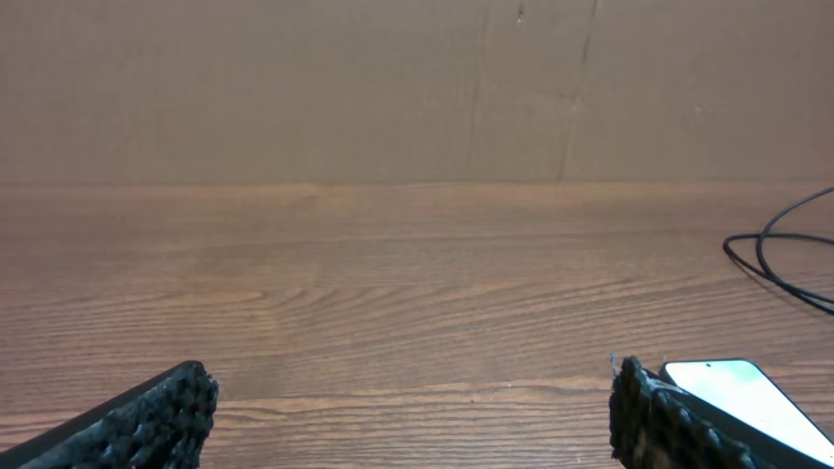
Query: How far must you still advance to be level with the phone? No need to be exact. Don't use digits.
Result: Sixteen centimetres
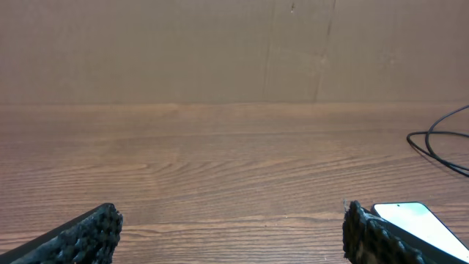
Query: How far must you still advance to be level with the phone? No need to be exact. Don't use digits.
Result: Sixteen centimetres
